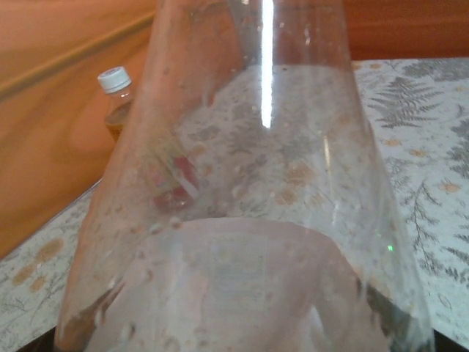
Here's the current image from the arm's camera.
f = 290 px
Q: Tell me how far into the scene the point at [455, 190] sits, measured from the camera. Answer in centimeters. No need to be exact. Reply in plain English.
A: The range from the camera to the point at [455, 190] is 29 cm.
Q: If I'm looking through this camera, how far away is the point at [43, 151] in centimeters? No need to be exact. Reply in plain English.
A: The point at [43, 151] sits 47 cm from the camera.
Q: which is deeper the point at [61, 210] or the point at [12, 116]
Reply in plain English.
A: Seen from the camera, of the point at [61, 210] and the point at [12, 116] the further one is the point at [61, 210].
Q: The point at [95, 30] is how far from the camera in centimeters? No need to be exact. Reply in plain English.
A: The scene depth at the point at [95, 30] is 49 cm.
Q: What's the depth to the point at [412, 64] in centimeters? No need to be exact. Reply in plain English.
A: The depth of the point at [412, 64] is 51 cm.
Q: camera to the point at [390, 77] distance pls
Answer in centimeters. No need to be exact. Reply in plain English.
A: The depth of the point at [390, 77] is 50 cm.
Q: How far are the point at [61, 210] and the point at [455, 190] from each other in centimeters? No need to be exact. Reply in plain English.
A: The distance of the point at [61, 210] from the point at [455, 190] is about 57 cm.
